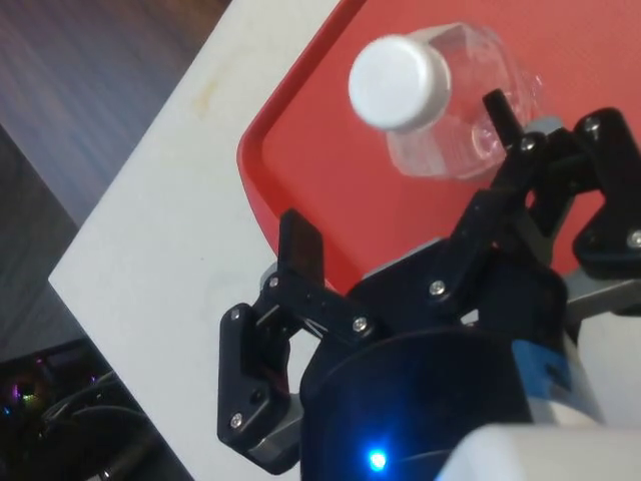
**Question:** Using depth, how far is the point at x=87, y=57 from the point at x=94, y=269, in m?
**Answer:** About 0.213 metres, straight-line.

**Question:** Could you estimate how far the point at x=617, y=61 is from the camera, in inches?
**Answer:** Its depth is about 14.9 inches.

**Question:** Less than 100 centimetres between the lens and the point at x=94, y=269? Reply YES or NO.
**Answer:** YES

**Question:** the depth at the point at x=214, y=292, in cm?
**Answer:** I'd estimate 54.2 centimetres.

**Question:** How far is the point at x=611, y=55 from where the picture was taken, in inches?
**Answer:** I'd say 14.9 inches.

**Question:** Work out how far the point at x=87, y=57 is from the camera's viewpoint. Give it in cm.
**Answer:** Roughly 61.7 centimetres.

